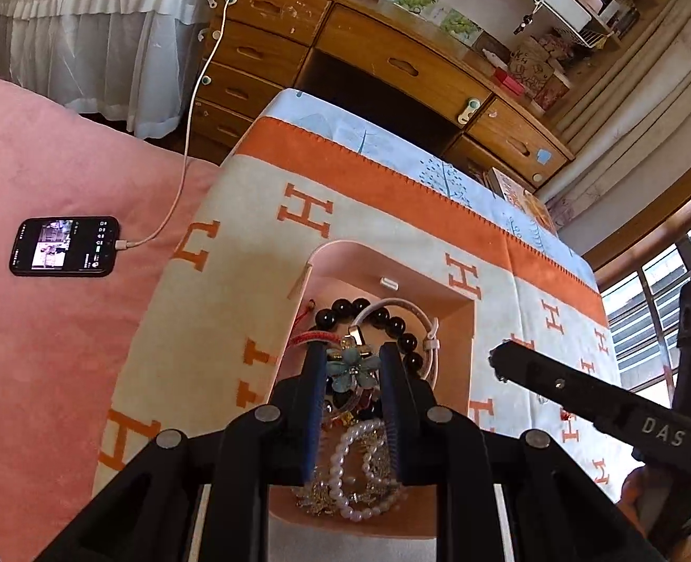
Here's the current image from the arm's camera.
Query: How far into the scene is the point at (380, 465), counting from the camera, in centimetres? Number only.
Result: 18
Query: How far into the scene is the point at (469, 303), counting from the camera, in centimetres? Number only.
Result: 24
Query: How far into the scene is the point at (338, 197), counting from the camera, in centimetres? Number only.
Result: 30
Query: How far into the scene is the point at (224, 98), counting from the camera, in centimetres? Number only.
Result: 89
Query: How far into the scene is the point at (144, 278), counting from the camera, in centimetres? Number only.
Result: 31
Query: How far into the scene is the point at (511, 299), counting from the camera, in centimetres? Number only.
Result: 35
